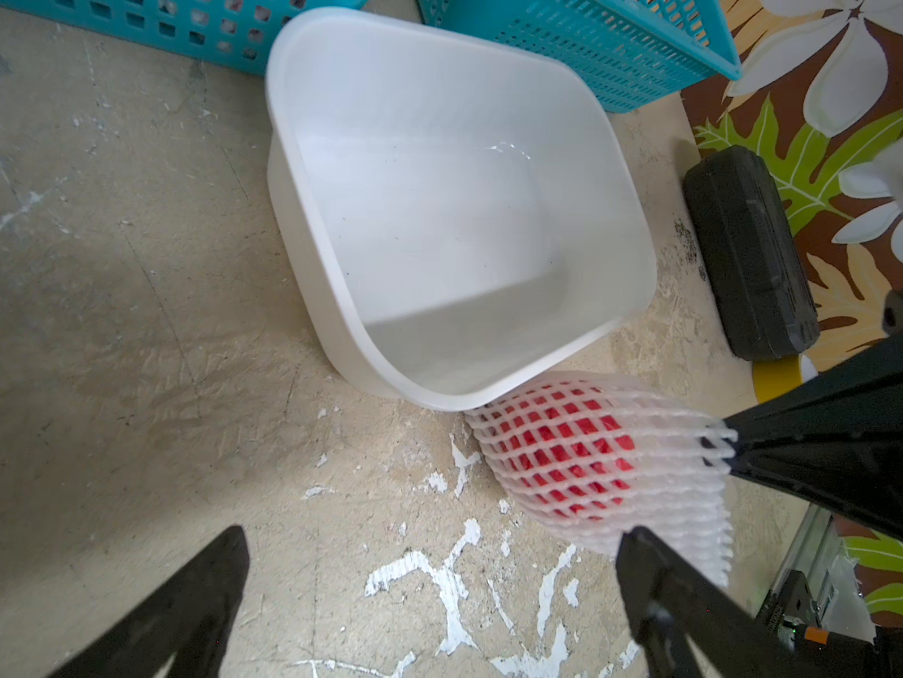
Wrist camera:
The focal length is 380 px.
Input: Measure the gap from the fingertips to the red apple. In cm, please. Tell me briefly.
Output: The gap from the gripper tips to the red apple is around 10.2 cm.
